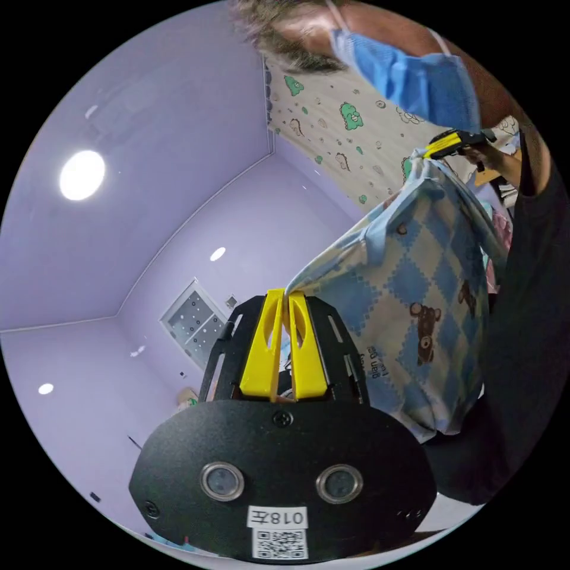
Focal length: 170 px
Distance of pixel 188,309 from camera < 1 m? No
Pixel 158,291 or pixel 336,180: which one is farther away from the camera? pixel 158,291
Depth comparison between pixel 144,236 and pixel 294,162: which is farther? pixel 294,162
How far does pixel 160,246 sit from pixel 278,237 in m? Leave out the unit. 2.03
